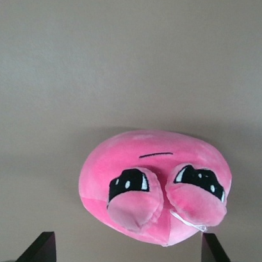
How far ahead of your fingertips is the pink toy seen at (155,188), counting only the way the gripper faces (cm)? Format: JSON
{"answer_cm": 5.1}
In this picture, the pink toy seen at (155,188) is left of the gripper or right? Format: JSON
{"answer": "right"}
